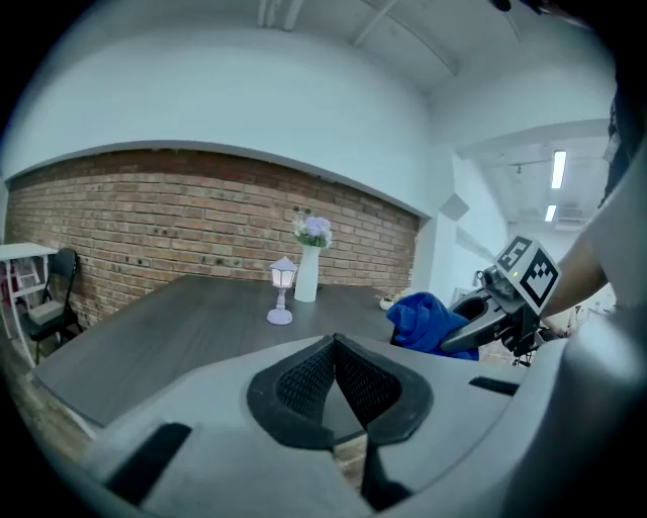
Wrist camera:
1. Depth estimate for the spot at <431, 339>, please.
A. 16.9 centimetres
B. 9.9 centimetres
A
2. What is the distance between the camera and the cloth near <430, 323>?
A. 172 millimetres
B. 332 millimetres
A
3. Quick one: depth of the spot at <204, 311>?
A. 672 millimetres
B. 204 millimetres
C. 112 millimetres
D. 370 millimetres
D
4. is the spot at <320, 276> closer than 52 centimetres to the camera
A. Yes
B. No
B
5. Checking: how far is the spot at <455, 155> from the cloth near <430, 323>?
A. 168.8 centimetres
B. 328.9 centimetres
A
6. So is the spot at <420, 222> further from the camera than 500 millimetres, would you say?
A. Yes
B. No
A
